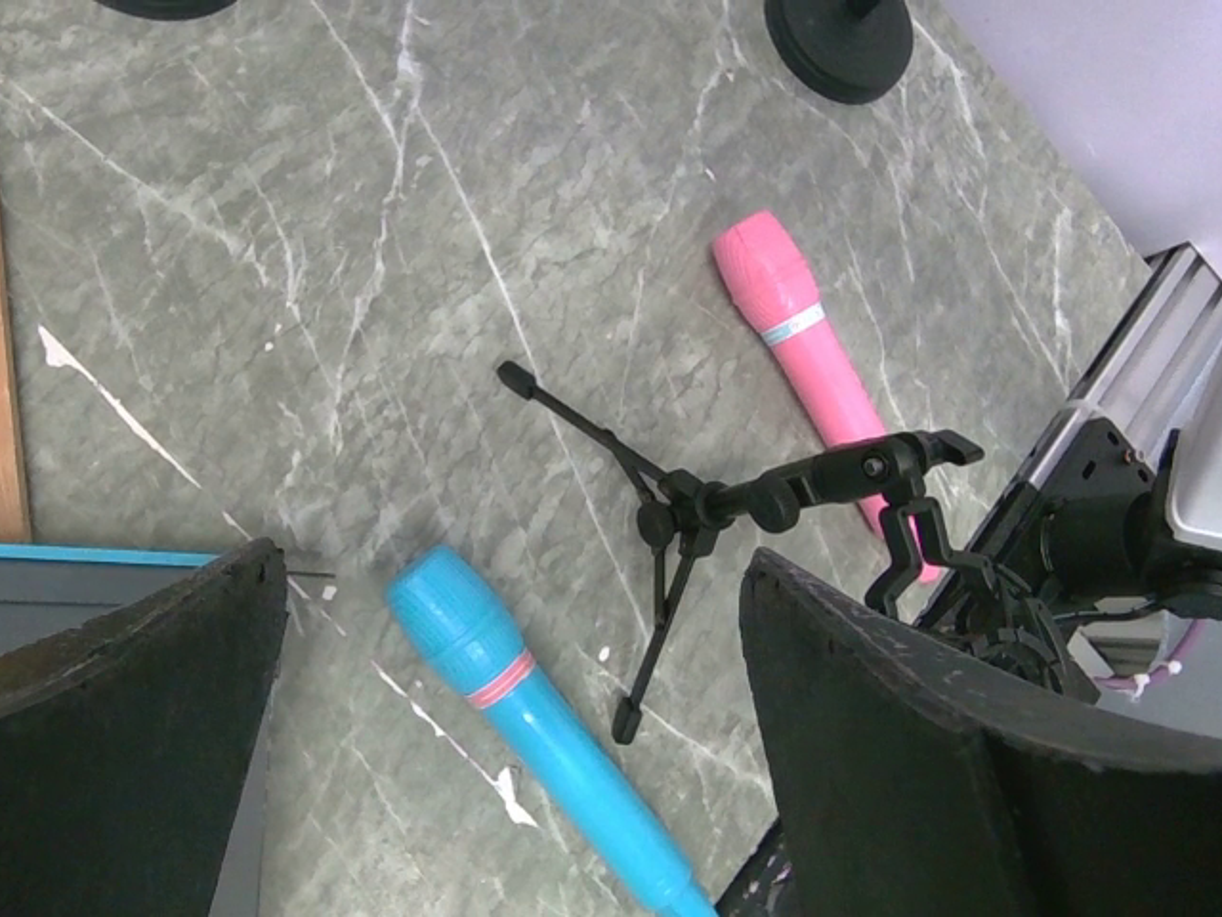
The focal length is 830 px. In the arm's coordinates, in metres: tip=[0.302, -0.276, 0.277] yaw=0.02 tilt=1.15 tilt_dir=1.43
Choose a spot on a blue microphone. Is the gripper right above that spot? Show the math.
Blue microphone: pixel (449, 610)
Where the gripper would land: (354, 621)
Offset right in the image ~ 0.036 m
Offset up in the image ~ 0.004 m
Image right, in the arm's axes = (cos(yaw), sin(yaw)) = (cos(0.02), sin(0.02)) = (1.000, 0.020)
Image up, in the arm's axes = (-sin(yaw), cos(yaw)) = (-0.020, 1.000)
Move = offset right * image right + offset up * image up = 0.036 * (1.000, 0.020) + 0.004 * (-0.020, 1.000) = (0.036, 0.005) m
Target = tip + move = (0.302, -0.276) + (0.036, 0.005) = (0.338, -0.271) m
Length of the move = sqrt(0.036**2 + 0.005**2) = 0.036 m
Lined up (within 0.02 m)? 0.036 >= 0.02, so no
